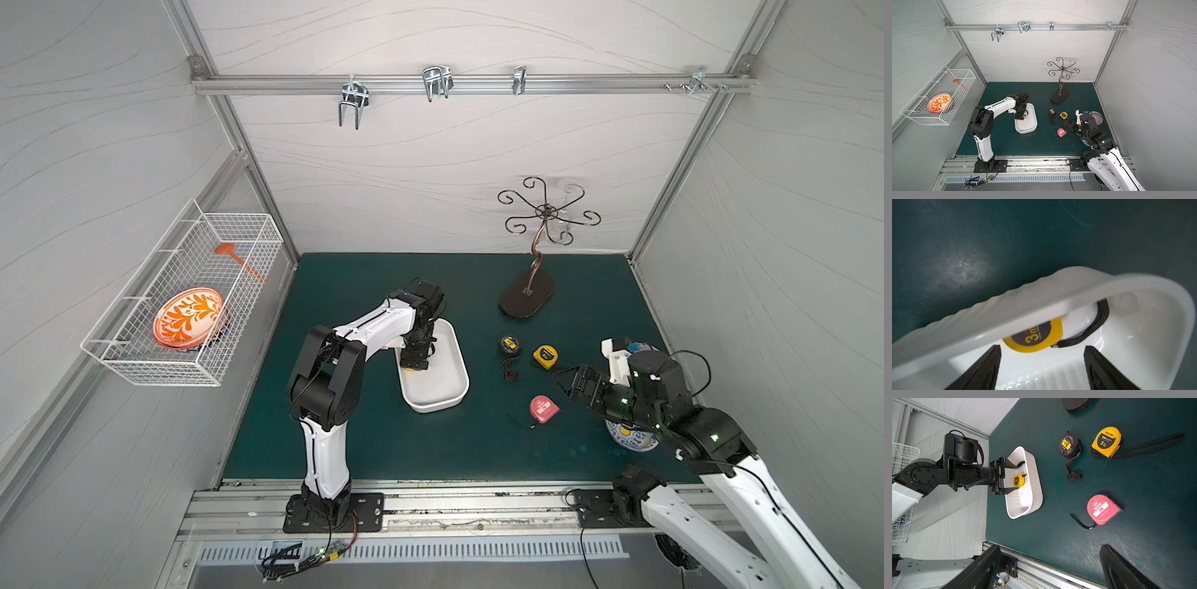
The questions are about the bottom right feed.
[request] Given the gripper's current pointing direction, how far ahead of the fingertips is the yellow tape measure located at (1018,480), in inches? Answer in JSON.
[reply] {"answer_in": 14.5}
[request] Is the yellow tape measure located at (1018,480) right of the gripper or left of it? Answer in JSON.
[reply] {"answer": "left"}
